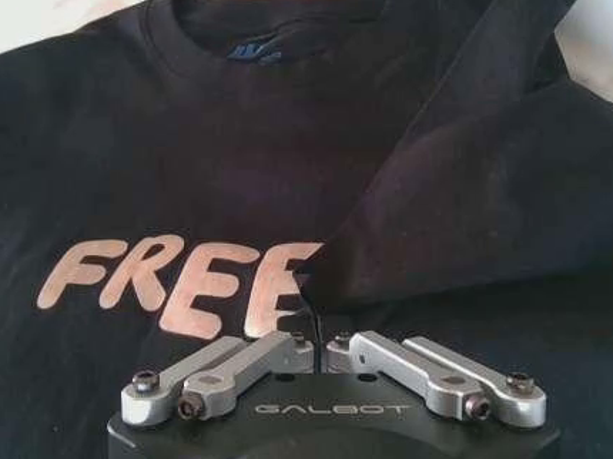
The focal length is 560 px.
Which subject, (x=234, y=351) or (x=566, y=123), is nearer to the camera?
(x=234, y=351)

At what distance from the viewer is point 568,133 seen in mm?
204

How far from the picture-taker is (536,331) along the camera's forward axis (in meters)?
0.18

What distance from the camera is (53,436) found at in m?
0.23

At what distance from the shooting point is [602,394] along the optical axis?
163 mm

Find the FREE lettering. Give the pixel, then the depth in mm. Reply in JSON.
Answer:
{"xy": [177, 284], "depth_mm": 265}

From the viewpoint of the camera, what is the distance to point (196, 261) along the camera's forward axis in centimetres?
27.2

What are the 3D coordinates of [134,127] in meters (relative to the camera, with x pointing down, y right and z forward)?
(-0.064, -0.107, 0.342)

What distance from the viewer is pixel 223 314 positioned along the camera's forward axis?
9.65 inches

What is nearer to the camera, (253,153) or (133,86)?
(253,153)

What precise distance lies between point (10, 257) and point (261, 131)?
0.509 feet

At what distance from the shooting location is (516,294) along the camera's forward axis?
19.4 cm

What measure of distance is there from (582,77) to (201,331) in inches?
8.48

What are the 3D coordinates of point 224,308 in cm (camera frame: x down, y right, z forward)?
(3.5, -3.6, 24.7)

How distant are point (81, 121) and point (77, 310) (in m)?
0.14

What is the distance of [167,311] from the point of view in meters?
0.26

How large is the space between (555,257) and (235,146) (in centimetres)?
18.0

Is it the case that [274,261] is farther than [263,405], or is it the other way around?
[274,261]
